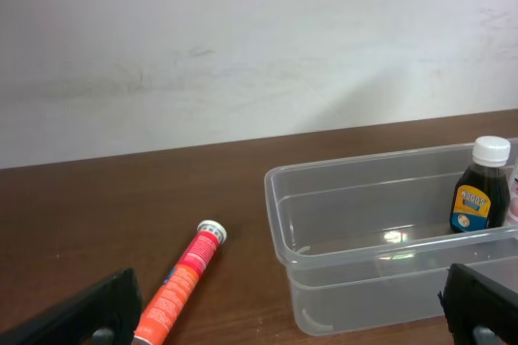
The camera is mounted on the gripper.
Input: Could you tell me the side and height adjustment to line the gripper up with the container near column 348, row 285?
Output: Roughly 1.6in to the right and 4.0in down.
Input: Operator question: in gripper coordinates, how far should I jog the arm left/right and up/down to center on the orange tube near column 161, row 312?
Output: The sideways and vertical offset from the gripper's axis to the orange tube near column 161, row 312 is 4.4in to the left and 5.9in down.
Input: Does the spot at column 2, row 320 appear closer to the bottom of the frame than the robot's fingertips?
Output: Yes.
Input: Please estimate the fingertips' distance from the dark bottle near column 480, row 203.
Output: The gap is 11.5in.
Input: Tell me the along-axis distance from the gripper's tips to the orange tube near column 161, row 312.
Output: 4.4in ahead.
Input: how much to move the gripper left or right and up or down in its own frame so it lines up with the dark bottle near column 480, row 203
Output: It's 7.4in to the right and 3.8in down in the gripper's frame.
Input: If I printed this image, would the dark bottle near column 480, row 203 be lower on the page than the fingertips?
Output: No.
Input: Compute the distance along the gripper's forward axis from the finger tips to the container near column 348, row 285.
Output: 3.9in from the fingertips.
